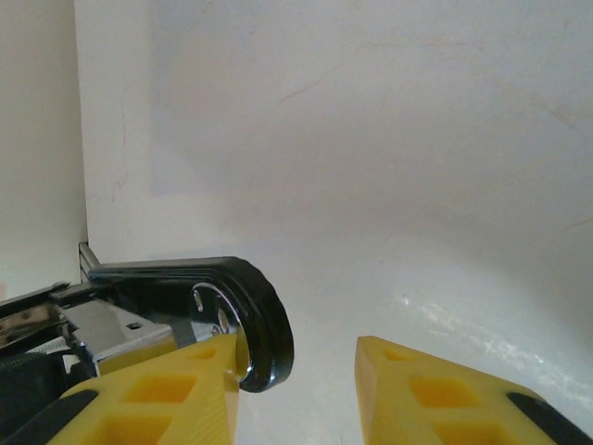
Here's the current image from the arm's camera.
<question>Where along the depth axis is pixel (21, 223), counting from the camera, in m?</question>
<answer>Its depth is about 0.564 m.</answer>
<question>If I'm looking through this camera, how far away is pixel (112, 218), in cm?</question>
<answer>I'd estimate 44.5 cm.</answer>
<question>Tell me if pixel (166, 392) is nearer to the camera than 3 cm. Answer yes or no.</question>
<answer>No</answer>
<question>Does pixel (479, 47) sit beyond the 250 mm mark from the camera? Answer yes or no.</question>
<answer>No</answer>
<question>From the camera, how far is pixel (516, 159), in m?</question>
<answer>Close to 0.102 m.</answer>
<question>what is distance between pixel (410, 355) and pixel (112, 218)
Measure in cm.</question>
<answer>Just about 44.5 cm.</answer>
